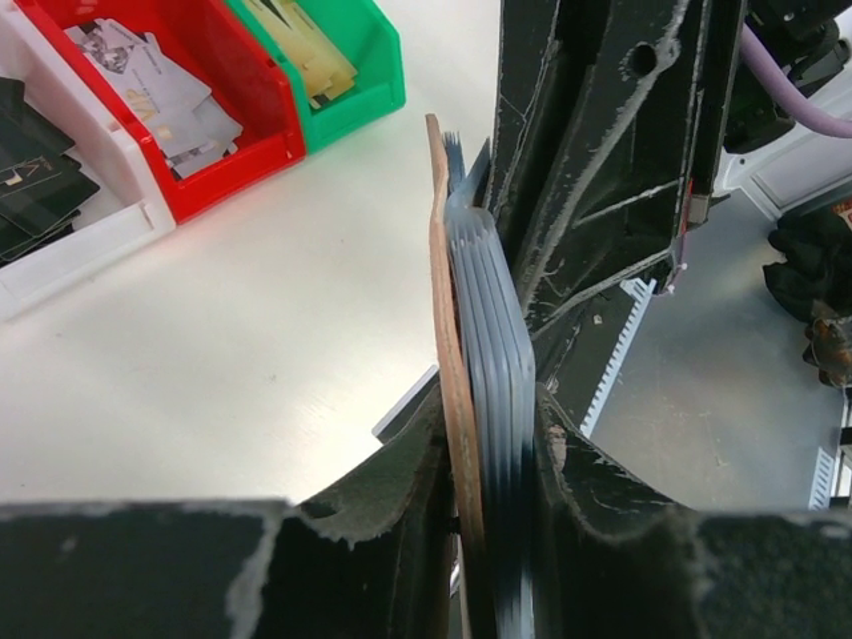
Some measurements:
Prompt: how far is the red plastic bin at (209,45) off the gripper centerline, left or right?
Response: 22.2 cm to the left.

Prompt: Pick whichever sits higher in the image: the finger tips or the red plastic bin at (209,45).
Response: The red plastic bin at (209,45).

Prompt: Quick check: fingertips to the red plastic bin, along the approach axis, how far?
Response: 37.1 cm.

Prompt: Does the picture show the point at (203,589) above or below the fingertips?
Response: Below.

